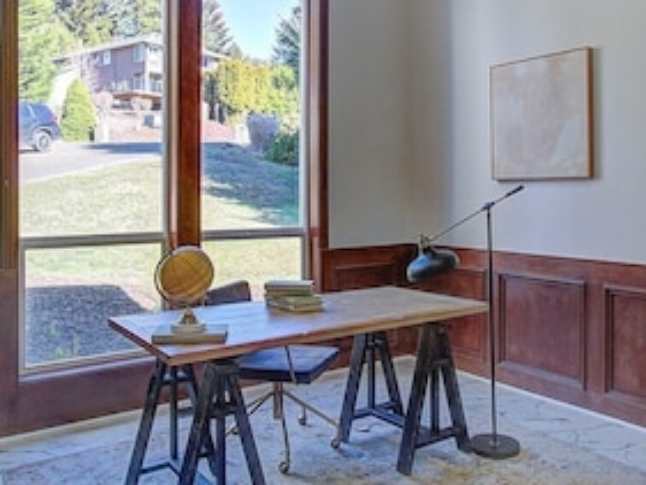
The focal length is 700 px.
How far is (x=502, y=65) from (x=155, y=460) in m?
2.83

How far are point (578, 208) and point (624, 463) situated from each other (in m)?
1.29

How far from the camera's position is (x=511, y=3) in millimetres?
3972

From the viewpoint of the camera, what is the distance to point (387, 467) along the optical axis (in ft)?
10.3

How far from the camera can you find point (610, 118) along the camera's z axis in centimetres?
346

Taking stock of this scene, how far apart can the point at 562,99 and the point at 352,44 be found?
1511 mm

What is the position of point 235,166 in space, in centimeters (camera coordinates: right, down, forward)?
(-52, -47, 425)

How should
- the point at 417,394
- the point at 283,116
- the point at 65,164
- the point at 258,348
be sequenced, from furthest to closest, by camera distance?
the point at 283,116, the point at 65,164, the point at 417,394, the point at 258,348

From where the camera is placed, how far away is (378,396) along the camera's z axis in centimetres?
409

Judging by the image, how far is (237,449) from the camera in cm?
336

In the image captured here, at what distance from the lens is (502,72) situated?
13.3 feet

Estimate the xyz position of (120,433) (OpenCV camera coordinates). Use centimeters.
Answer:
(-98, 92, 361)

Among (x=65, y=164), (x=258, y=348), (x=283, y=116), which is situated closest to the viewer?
(x=258, y=348)

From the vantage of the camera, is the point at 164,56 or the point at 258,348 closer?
the point at 258,348

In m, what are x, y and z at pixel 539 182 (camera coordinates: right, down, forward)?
(1.24, -0.34, 3.87)

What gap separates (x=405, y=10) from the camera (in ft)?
15.6

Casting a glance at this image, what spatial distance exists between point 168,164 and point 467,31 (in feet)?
6.68

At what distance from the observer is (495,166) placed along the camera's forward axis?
4.15 meters

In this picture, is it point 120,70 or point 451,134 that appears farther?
point 451,134

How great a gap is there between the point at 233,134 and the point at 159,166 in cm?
51

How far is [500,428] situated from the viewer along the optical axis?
140 inches

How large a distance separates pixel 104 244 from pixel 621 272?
2.69 meters

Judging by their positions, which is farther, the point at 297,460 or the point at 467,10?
the point at 467,10
